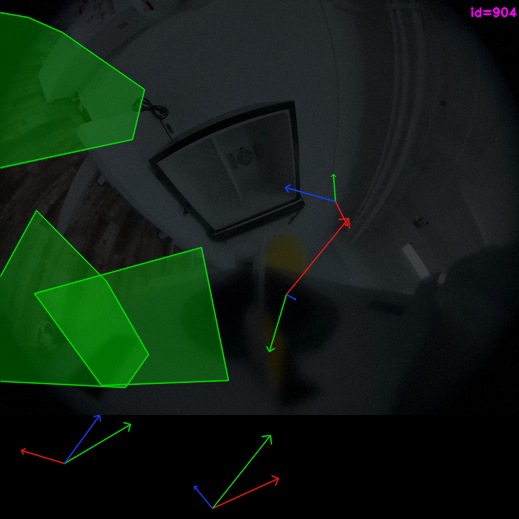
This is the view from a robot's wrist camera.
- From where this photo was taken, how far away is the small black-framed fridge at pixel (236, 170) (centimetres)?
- 60.8 cm
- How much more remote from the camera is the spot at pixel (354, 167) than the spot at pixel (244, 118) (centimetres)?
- 126.7 cm
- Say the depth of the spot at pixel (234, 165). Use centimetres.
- 58.3 cm
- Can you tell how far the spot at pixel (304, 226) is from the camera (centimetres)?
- 229.9 cm
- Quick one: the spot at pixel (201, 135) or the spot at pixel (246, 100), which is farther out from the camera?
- the spot at pixel (246, 100)
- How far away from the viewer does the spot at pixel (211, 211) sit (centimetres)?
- 57.5 cm
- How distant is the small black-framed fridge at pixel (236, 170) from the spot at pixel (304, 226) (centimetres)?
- 204.3 cm
